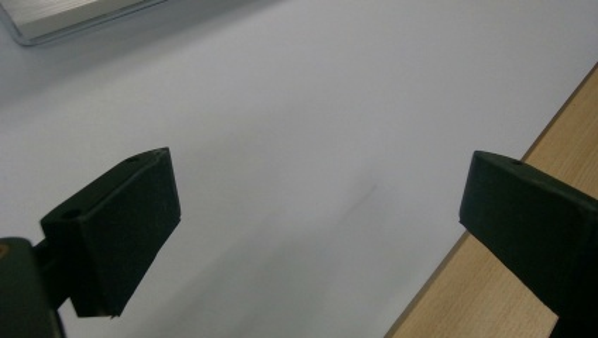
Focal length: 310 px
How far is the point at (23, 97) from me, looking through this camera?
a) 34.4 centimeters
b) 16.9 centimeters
b)
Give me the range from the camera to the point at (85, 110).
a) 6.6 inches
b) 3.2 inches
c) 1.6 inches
a)
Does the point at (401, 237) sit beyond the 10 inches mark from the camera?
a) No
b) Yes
a)
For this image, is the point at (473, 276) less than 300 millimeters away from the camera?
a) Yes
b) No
a)
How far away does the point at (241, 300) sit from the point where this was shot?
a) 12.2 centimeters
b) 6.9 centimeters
a)
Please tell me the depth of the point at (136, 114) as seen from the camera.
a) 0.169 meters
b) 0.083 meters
a)
